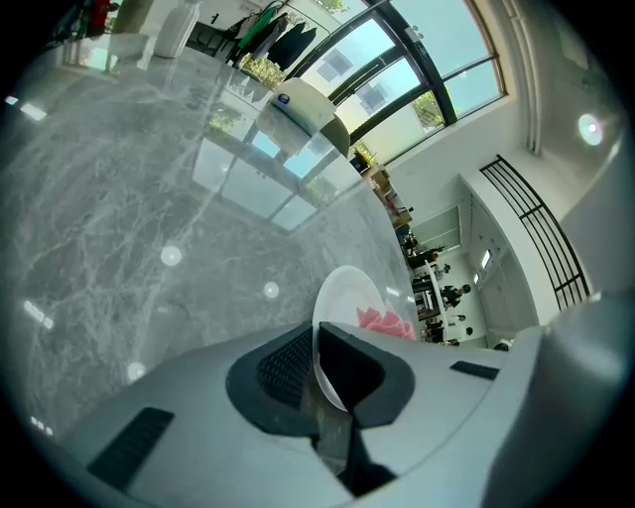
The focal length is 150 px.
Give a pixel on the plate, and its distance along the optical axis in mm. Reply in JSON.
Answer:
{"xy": [343, 303], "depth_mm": 150}

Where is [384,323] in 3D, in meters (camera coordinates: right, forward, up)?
(0.055, 0.104, -0.059)

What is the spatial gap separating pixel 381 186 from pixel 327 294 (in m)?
3.256

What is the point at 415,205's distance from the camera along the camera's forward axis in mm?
3496

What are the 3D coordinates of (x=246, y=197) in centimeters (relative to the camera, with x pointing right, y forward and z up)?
(-5.9, 11.9, 4.5)

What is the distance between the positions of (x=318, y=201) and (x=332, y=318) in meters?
0.152

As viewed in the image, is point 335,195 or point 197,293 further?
point 335,195

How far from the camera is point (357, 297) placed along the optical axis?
6.61 inches

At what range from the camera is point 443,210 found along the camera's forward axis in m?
3.476

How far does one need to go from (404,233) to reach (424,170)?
173.0cm

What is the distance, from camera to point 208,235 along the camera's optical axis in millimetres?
85

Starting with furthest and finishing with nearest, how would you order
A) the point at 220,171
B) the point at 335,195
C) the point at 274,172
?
the point at 335,195 > the point at 274,172 > the point at 220,171

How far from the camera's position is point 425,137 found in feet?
7.530

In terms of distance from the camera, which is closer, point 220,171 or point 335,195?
point 220,171

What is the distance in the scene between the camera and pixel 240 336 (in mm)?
74

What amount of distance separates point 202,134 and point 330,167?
0.875 ft

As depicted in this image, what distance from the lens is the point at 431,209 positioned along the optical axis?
3.515 metres

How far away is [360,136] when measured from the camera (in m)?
2.519
